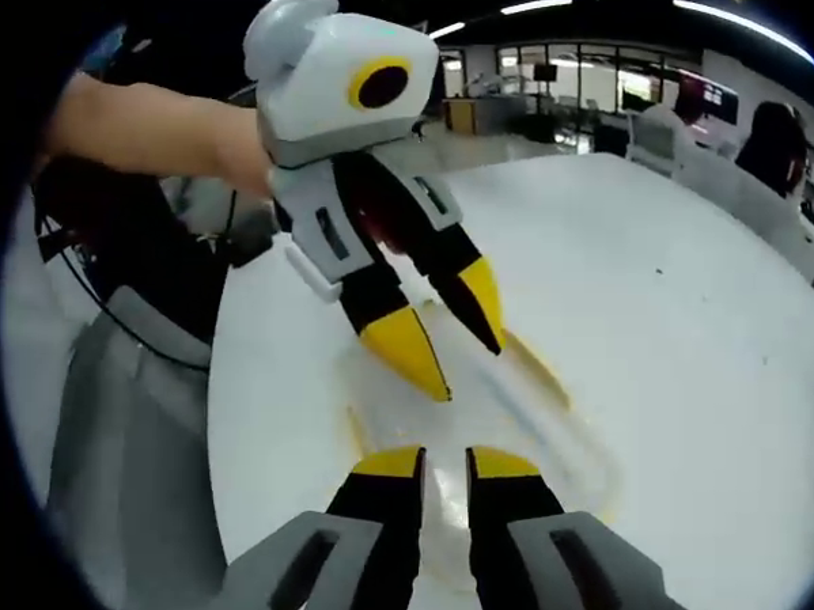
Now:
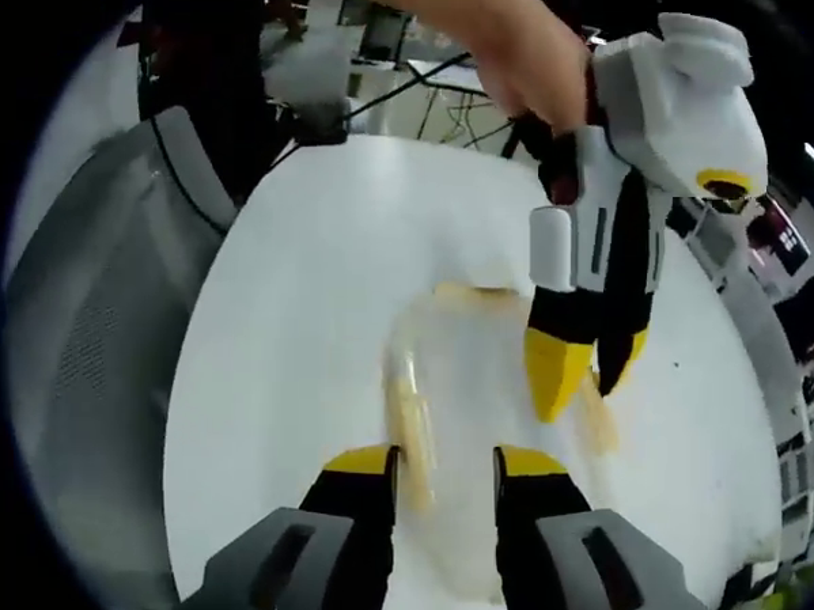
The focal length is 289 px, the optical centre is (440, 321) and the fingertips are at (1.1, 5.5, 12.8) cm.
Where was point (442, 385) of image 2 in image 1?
[393, 408]
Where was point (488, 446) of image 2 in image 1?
[461, 447]
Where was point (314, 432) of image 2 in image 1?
[309, 481]
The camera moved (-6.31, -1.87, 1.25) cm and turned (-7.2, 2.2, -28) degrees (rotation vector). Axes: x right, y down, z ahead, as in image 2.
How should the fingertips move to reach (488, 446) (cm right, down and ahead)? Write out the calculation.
Match in image 1: (461, 447)
Lens distortion: small
With the camera's turn undone = (461, 447) rotated by (7.2, -2.2, 28) degrees = (399, 400)
Parallax in x = 399 - 488 = -89 px
Pixels from centre = 399 - 440 = -41 px
Depth = (focal length * move right - pixels from centre * move ahead) / parallax = (289 * (-6.31) - (-41) * 1.25) / (-89) = (-1823.59 - (-51.25)) / (-89) = -1772.34 / (-89) = 19.9 cm
Right of the camera: about 3.6 cm
Down from the camera: about 9.3 cm
Offset = (right, down, depth) - fingertips = (3.6, 9.3, 19.9) - (1.1, 5.5, 12.8) = (2.5, 3.8, 7.1) cm
Between the fingers? no
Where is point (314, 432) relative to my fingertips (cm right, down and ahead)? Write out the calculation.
Match in image 1: (309, 481)
Lens distortion: too large to triangulate
Depth by eye: about 17.2 cm
Right of the camera: about -8.5 cm
Down from the camera: about 7.5 cm
Offset = (right, down, depth) - fingertips = (-8.5, 7.5, 17.2) - (1.1, 5.5, 12.8) = (-9.6, 2.0, 4.4) cm
Between the fingers? no
